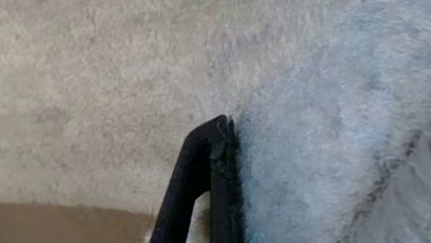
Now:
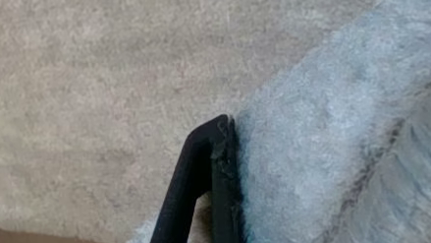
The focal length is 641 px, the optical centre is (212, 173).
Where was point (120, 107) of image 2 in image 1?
[43, 63]
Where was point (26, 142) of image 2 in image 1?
out of view
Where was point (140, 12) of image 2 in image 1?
out of view
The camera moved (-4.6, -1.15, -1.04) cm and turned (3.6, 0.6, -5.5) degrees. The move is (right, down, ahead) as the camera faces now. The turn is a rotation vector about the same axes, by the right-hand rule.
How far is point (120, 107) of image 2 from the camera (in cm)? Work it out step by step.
In image 1: (43, 63)
Lens distortion: small
With the camera's turn undone = (43, 63) rotated by (-3.6, -0.6, 5.5) degrees = (47, 88)
Parallax in x = 47 - 120 = -73 px
Pixels from centre = 47 - 212 = -165 px
Depth = (focal length × move right - pixels from centre × move ahead) / parallax = (641 × (-4.6) - (-165) × (-1.04)) / (-73) = (-2948.6 - 171.6) / (-73) = -3120.2 / (-73) = 42.7 cm
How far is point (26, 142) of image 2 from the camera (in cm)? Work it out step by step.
In image 1: out of view, so can't triangulate
Estimated depth ≈ 51.0 cm
